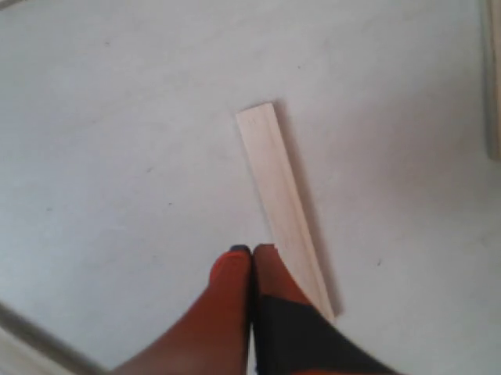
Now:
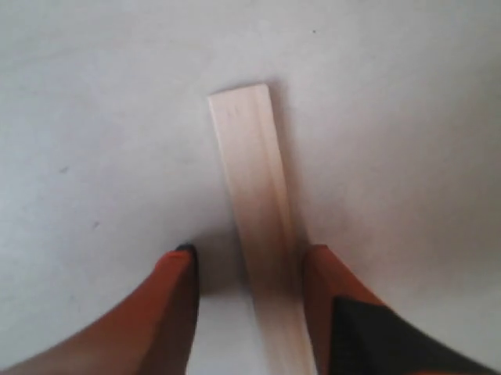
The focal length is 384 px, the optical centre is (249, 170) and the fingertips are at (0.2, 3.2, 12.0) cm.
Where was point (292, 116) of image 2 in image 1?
[290, 121]
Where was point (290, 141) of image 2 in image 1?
[291, 138]
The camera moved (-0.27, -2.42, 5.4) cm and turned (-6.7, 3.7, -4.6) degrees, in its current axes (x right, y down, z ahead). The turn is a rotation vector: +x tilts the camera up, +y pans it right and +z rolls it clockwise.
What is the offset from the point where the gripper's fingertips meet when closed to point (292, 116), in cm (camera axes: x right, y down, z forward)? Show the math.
Same point in image 1: (290, 121)
Lens distortion: small
Without the rotation = (290, 121) rotated by (6.7, -3.7, 4.6) degrees = (271, 77)
Shift in y = 77 - 116 = -39 px
Pixels from centre = 77 - 170 = -93 px
Depth = (focal length · move down - pixels from centre · move ahead) / shift = (384 · (-2.42) - (-93) · 5.4) / (-39) = (-929.28 - (-502.2)) / (-39) = -427.08 / (-39) = 11.0 cm
Right of the camera = (x - centre x) · depth / focal length = (292 - 249) · 11.0 / 384 = 1.2 cm
Down from the camera = (y - centre y) · depth / focal length = (116 - 170) · 11.0 / 384 = -1.5 cm
Offset = (right, down, depth) - fingertips = (1.2, -1.5, 11.0) - (0.2, 3.2, 12.0) = (1.0, -4.7, -1.0) cm
Would closing now pinch that exact spot? no
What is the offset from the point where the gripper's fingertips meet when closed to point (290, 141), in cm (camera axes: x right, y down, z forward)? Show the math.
Same point in image 1: (291, 138)
Lens distortion: small
Without the rotation = (291, 138) rotated by (6.7, -3.7, 4.6) degrees = (271, 95)
Shift in y = 95 - 141 = -46 px
Pixels from centre = 95 - 170 = -75 px
Depth = (focal length · move down - pixels from centre · move ahead) / shift = (384 · (-2.42) - (-75) · 5.4) / (-46) = (-929.28 - (-405)) / (-46) = -524.28 / (-46) = 11.4 cm
Right of the camera = (x - centre x) · depth / focal length = (290 - 249) · 11.4 / 384 = 1.2 cm
Down from the camera = (y - centre y) · depth / focal length = (141 - 170) · 11.4 / 384 = -0.9 cm
Offset = (right, down, depth) - fingertips = (1.2, -0.9, 11.4) - (0.2, 3.2, 12.0) = (1.0, -4.1, -0.6) cm
Would closing now pinch that exact spot? no
